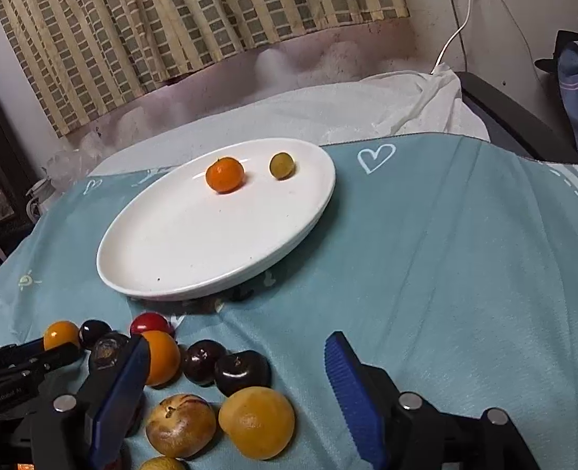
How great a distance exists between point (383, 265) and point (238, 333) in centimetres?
10.8

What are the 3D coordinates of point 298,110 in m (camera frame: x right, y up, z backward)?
(0.021, 0.218, -0.537)

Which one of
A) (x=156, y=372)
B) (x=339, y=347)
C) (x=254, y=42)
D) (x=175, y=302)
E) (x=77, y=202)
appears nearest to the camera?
(x=339, y=347)

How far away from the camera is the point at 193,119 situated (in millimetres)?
1163

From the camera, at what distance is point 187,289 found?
212 mm

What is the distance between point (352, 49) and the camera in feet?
3.090

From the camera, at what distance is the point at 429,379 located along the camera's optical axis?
14.0 centimetres

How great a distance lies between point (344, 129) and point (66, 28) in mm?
1245

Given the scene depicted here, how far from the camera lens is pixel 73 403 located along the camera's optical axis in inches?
2.39

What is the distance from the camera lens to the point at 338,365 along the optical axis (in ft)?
0.343

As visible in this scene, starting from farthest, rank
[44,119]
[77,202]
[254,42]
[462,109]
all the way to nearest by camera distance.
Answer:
[44,119]
[254,42]
[77,202]
[462,109]

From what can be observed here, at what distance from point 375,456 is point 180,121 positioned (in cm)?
129.3

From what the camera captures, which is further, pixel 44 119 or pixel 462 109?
pixel 44 119

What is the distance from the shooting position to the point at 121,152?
738 millimetres

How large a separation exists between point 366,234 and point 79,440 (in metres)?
0.224

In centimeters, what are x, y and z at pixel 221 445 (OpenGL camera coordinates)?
(-3.4, -11.7, -14.8)

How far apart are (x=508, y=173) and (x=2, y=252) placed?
7.945 feet

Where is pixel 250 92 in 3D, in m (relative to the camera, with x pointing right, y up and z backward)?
(-0.123, 0.517, -1.081)

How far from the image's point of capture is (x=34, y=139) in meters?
1.217

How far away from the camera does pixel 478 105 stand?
41.4 centimetres

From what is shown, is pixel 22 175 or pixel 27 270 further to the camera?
pixel 22 175

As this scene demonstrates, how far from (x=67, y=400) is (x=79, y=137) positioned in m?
1.552

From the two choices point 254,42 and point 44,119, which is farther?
point 44,119
